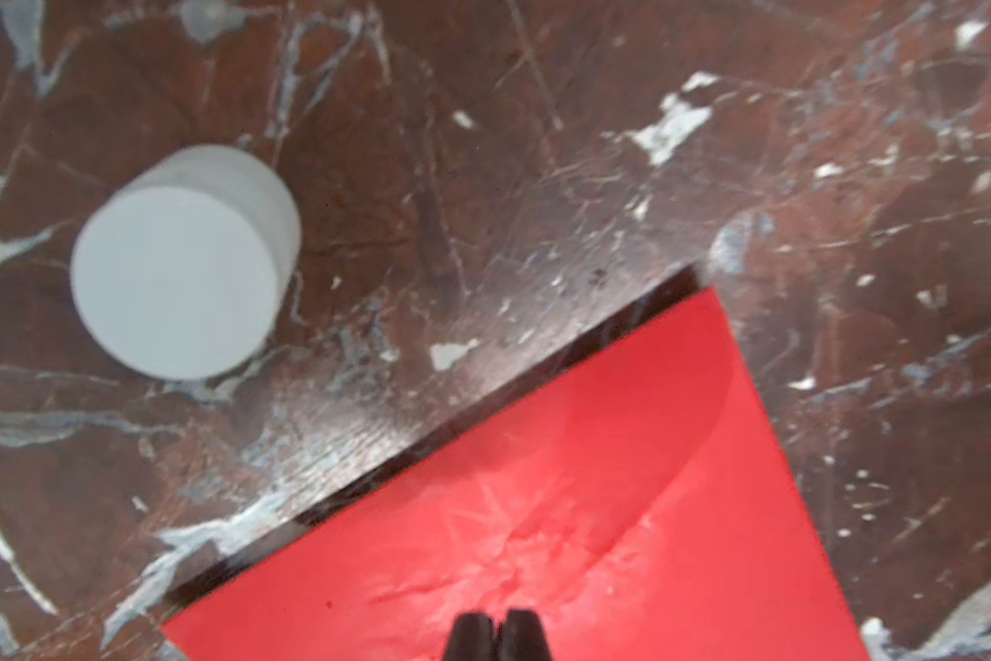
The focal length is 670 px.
If the robot turns its camera a little to the right, does the white cap at (187,249) move toward the middle of the view? Format: JSON
=> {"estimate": "no"}
Someone behind the camera is looking at the white cap at (187,249). Which way should they turn their head to see the smooth red envelope, left or right? Format: JSON
=> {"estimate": "right"}
